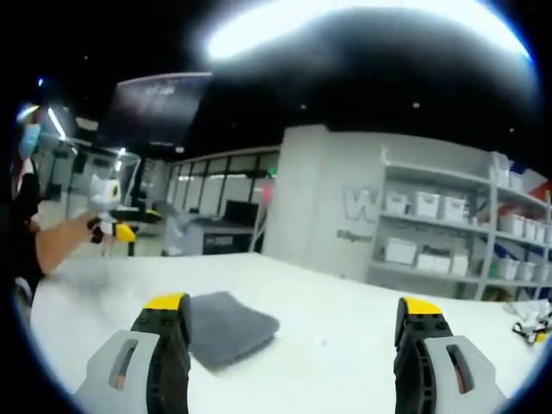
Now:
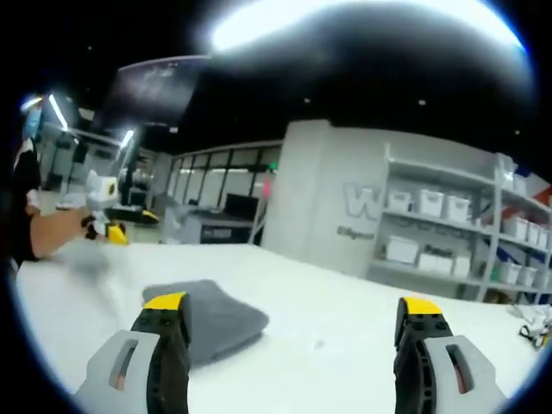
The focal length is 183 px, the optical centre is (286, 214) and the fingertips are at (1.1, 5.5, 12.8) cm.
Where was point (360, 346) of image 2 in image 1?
[363, 345]
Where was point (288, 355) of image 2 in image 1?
[295, 357]
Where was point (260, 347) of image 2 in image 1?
[269, 350]
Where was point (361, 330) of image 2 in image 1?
[363, 329]
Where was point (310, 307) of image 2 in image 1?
[313, 309]
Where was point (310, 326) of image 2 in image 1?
[314, 328]
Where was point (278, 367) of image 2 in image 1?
[286, 370]
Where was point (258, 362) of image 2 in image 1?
[267, 365]
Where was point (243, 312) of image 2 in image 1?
[257, 318]
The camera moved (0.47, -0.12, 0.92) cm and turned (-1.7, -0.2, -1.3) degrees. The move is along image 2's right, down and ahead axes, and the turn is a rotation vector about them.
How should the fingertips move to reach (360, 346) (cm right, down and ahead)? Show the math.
Same point in image 1: (363, 345)
Lens distortion: too large to triangulate
Estimated depth ≈ 22.3 cm
Right of the camera ≈ 11.9 cm
Down from the camera ≈ 21.4 cm
Offset = (right, down, depth) − fingertips = (11.9, 21.4, 22.3) − (1.1, 5.5, 12.8) = (10.8, 15.9, 9.5) cm
Between the fingers? no
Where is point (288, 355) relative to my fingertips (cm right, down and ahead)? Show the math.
Same point in image 1: (295, 357)
Lens distortion: too large to triangulate
Estimated depth ≈ 20.7 cm
Right of the camera ≈ 0.2 cm
Down from the camera ≈ 20.4 cm
Offset = (right, down, depth) − fingertips = (0.2, 20.4, 20.7) − (1.1, 5.5, 12.8) = (-0.9, 14.9, 7.9) cm
Between the fingers? no
